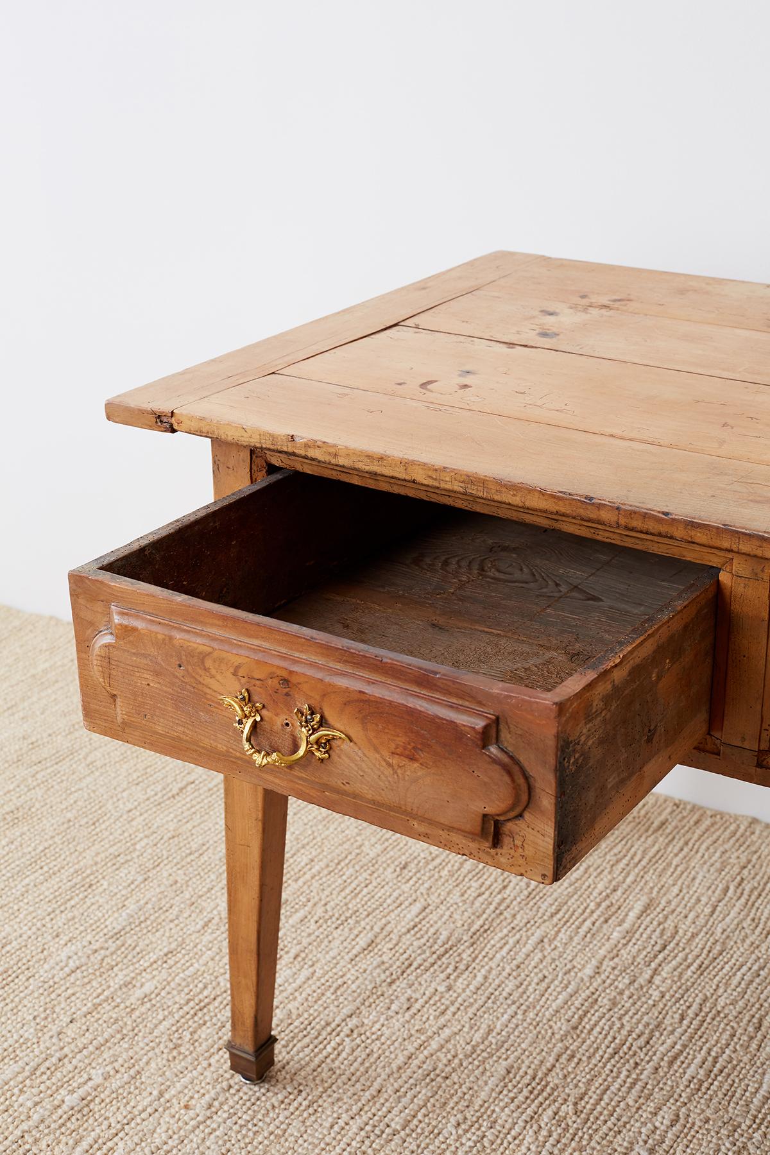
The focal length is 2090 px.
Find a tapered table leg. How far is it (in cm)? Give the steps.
Location: (254, 918)
Opposite edges: (252, 1080), (254, 785)
Apparent span = √((254 − 252)² + (1080 − 785)²) = 295 px
Actual span ≈ 37.4 cm
Depth = focal length × actual span / apparent span = 2090 × 37.4 / 295 = 265.0 cm
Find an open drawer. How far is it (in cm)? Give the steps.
Location: (403, 665)
Opposite edges: (75, 615), (708, 711)
Apparent span = √((708 − 75)² + (711 − 615)²) = 640 px
Actual span ≈ 65.9 cm
Depth = focal length × actual span / apparent span = 2090 × 65.9 / 640 = 215.2 cm
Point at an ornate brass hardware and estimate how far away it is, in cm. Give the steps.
Location: (306, 731)
Opposite edges: (219, 700), (349, 740)
Apparent span = √((349 − 219)² + (740 − 700)²) = 136 px
Actual span ≈ 13.6 cm
Depth = focal length × actual span / apparent span = 2090 × 13.6 / 136 = 209.0 cm
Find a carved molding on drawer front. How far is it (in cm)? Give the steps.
Location: (368, 710)
Opposite edges: (92, 655), (528, 797)
Apparent span = √((528 − 92)² + (797 − 655)²) = 459 px
Actual span ≈ 45.7 cm
Depth = focal length × actual span / apparent span = 2090 × 45.7 / 459 = 208.1 cm
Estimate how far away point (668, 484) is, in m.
2.127
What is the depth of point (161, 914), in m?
3.112
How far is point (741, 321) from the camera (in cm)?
266.9
